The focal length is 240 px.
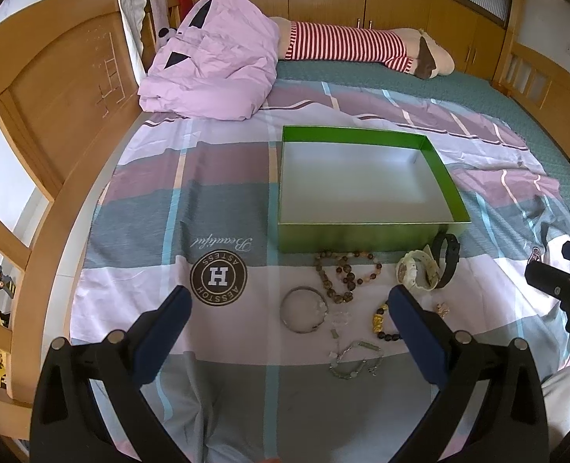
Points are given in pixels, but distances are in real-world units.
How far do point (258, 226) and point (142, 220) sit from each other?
20.9 cm

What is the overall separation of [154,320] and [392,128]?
58.1 centimetres

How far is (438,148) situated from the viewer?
0.463m

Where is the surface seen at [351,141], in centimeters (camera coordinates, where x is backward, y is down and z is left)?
(-39.6, -16.1, -11.9)

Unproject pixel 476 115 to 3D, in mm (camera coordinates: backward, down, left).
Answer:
(-552, -388, -659)

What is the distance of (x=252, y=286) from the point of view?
0.997ft

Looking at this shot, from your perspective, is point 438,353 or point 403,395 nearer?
point 438,353

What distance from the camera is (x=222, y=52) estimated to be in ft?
1.468

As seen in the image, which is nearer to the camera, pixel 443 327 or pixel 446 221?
pixel 443 327

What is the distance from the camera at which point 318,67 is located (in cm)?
73.6

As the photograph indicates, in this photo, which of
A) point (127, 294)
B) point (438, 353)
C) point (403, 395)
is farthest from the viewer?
point (127, 294)

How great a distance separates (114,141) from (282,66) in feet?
2.124

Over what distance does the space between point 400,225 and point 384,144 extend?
0.203 m

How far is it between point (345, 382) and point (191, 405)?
0.605 feet

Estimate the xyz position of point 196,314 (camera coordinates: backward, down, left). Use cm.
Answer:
(-28.2, 10.7, 11.3)

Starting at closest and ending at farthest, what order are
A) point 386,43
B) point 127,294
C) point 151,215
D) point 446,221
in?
point 127,294 < point 446,221 < point 151,215 < point 386,43

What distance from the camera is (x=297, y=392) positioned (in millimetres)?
229

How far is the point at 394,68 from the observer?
76.6 centimetres

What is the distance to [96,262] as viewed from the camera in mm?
319

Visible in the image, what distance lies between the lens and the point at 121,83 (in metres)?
0.426

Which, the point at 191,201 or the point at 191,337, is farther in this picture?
the point at 191,201

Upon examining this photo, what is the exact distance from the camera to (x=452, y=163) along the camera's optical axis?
41.6 centimetres

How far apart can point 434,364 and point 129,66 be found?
0.788m
